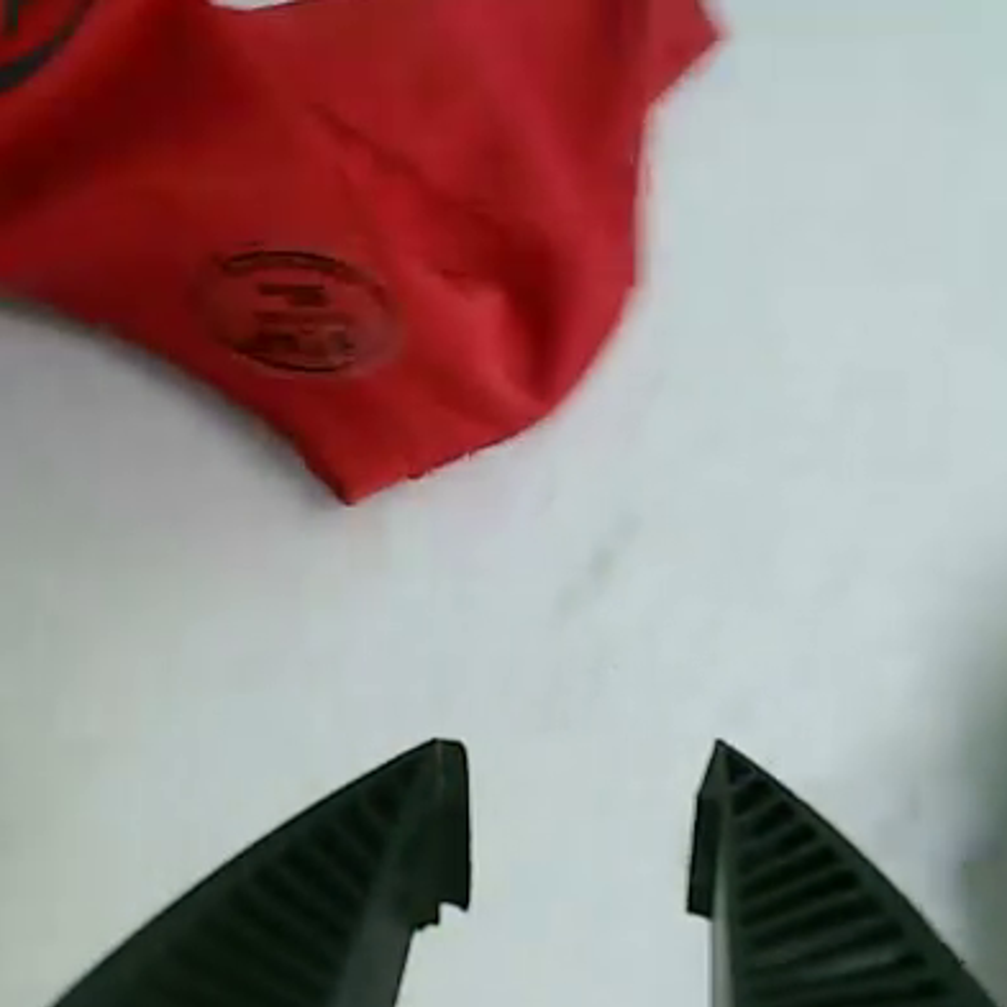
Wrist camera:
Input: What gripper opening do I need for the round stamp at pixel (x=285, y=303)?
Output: 2.2 cm wide.
